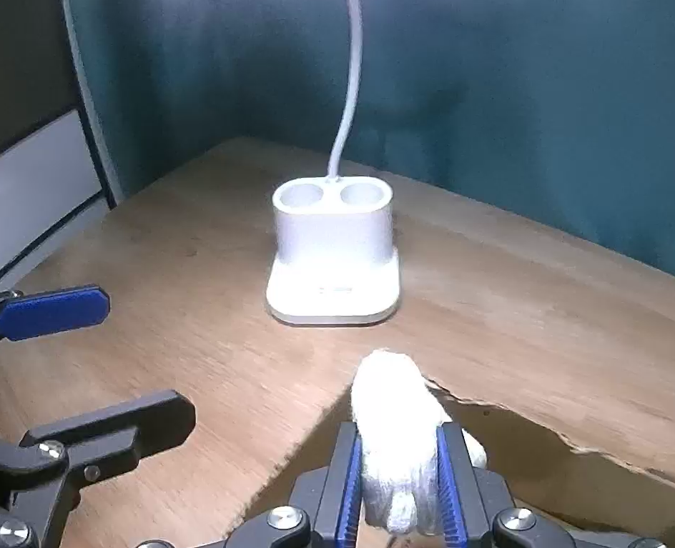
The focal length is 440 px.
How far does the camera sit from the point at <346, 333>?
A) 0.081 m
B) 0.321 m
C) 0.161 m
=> B) 0.321 m
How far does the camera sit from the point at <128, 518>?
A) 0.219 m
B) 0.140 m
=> A) 0.219 m
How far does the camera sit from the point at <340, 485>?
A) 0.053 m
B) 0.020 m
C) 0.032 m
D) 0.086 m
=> D) 0.086 m
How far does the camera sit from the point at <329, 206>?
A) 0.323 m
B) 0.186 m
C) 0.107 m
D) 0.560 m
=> A) 0.323 m
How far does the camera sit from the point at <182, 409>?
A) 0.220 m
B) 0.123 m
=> B) 0.123 m
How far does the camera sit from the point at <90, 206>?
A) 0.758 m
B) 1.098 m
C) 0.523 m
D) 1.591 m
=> C) 0.523 m
